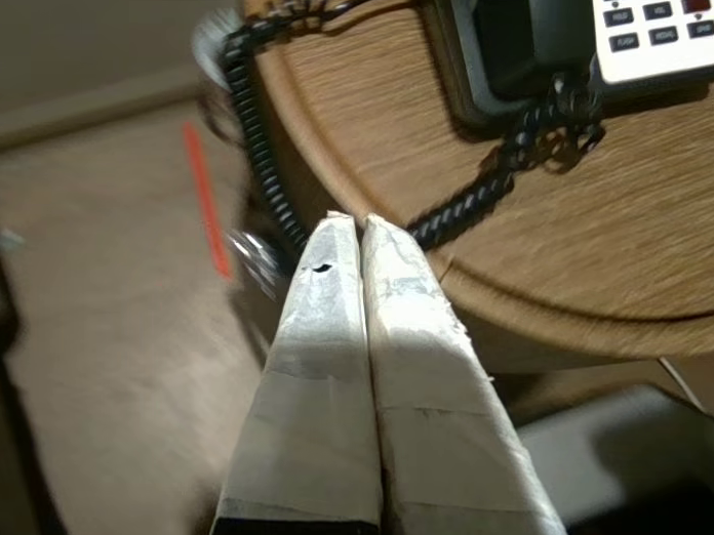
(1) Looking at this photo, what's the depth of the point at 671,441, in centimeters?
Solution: 76.7
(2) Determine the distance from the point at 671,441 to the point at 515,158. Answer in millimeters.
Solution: 571
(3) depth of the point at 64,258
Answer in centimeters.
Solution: 96.7
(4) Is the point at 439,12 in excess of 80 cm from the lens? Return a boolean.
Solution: false
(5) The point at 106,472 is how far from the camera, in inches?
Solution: 35.4
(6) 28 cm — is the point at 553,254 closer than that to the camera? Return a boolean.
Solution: false
